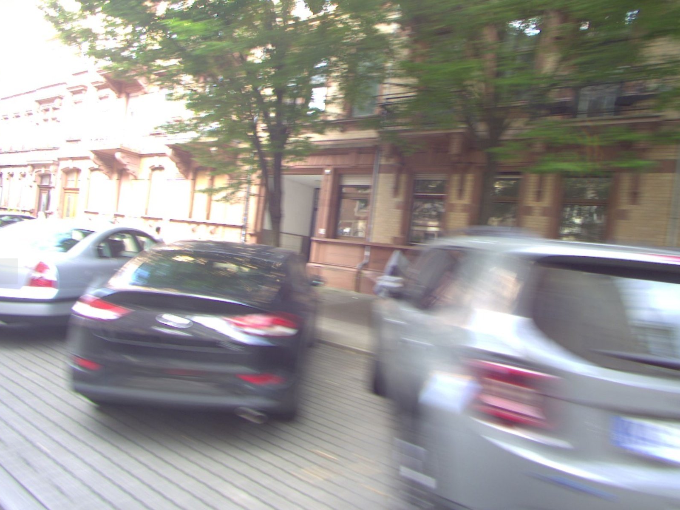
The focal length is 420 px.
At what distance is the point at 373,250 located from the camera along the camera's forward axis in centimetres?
1273

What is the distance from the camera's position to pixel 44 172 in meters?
25.8

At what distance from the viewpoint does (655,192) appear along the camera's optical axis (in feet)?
29.1

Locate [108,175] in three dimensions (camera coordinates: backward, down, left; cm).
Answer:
(-2155, -383, 1157)

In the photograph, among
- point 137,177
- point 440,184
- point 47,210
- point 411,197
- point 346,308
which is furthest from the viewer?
point 47,210

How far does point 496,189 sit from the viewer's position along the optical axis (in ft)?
24.7

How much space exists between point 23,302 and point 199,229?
43.2ft

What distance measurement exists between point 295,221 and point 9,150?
2418 cm

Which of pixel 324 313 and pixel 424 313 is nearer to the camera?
pixel 424 313

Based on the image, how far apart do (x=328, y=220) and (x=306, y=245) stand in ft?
14.6

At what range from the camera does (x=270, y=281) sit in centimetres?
325

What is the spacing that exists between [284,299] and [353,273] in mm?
9832

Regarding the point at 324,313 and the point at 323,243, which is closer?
the point at 324,313

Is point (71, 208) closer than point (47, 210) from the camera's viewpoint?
Yes

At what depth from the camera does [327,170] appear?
46.1 ft

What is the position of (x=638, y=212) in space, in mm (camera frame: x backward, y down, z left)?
(-9007, -893, -6570)

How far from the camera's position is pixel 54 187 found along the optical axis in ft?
81.8

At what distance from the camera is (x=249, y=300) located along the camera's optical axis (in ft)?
9.78

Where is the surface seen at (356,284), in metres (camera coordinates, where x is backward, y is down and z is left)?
(-12.79, 0.86, -0.53)

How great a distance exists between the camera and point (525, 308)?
5.51ft

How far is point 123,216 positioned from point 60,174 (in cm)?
731

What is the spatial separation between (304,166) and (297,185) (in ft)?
9.24

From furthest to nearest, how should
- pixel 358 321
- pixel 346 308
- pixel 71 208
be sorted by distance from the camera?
pixel 71 208 > pixel 346 308 > pixel 358 321
